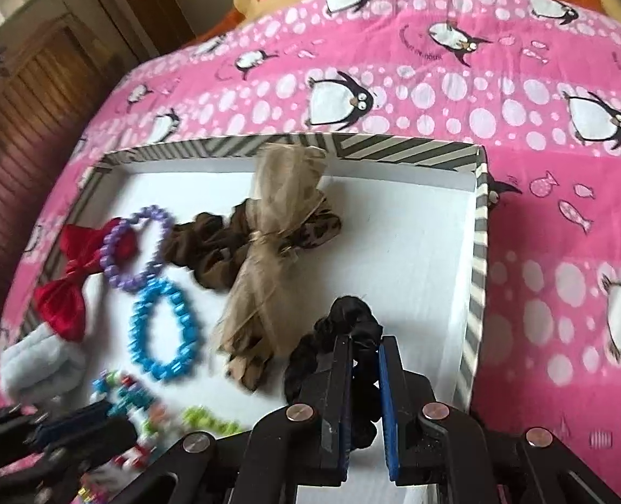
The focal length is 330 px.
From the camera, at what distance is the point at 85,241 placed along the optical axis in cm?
23.4

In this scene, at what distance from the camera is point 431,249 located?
0.16 metres

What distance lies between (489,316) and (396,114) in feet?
0.48

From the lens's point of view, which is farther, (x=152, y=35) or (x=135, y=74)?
(x=152, y=35)

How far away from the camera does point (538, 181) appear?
15.8 cm

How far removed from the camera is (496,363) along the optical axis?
128mm

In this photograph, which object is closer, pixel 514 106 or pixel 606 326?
pixel 606 326

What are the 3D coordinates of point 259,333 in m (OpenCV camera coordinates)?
(-0.024, 0.036, 0.146)

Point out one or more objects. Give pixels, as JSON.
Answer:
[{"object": "black scrunchie", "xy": [337, 329]}]

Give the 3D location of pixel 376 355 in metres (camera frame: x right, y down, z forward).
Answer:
(0.023, 0.038, 0.116)

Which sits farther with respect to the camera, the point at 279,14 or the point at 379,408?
the point at 279,14

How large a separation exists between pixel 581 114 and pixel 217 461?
26.6cm

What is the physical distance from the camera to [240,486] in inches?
2.13

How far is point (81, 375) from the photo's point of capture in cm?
19.8

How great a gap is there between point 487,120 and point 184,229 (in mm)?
206

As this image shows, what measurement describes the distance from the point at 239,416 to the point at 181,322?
2.54 inches

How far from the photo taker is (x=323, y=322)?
140 mm

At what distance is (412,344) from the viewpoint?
0.14 meters
